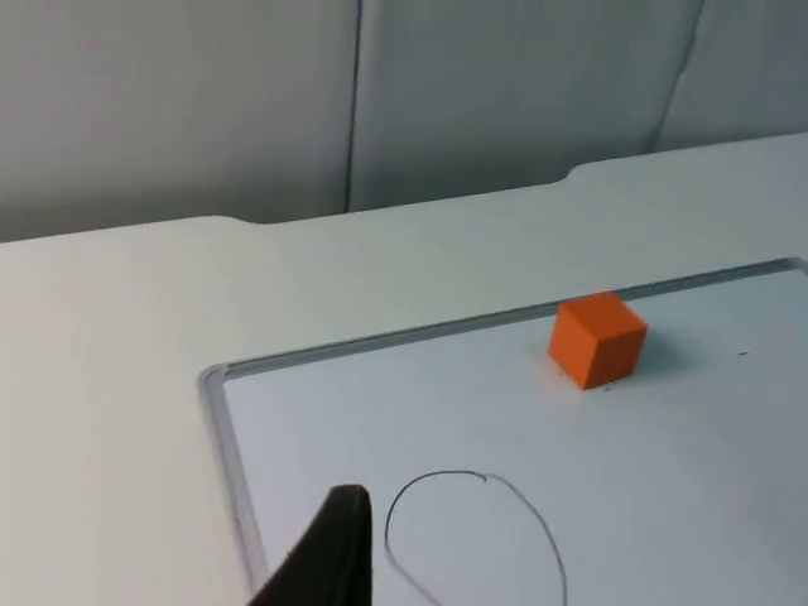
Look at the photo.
breadth of the orange cube (meters): 0.079
the orange cube @ 596,341 to the whiteboard @ 663,474 straight line (meters): 0.104
